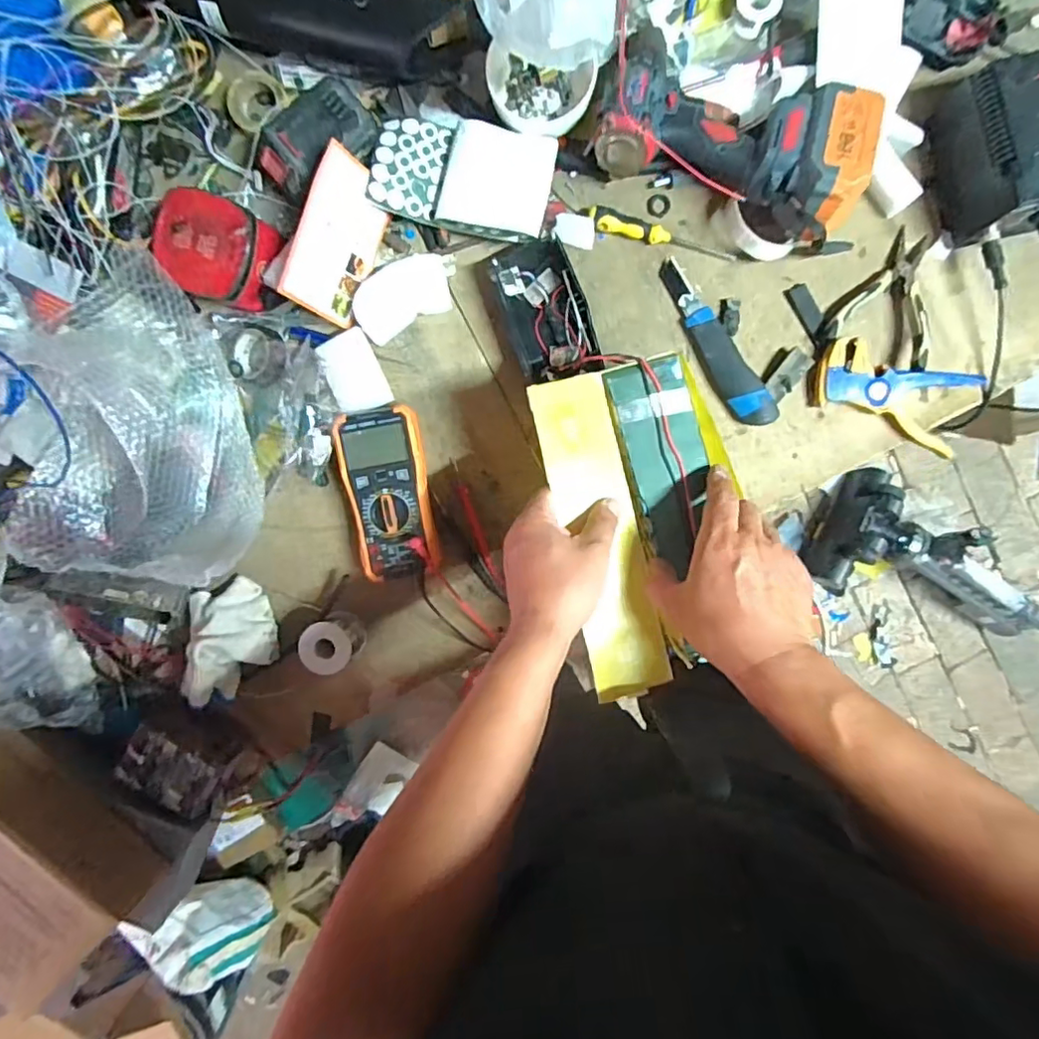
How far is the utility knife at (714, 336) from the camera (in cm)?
61.0
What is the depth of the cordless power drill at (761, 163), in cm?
56.0
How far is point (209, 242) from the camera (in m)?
0.55
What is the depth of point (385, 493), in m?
0.58
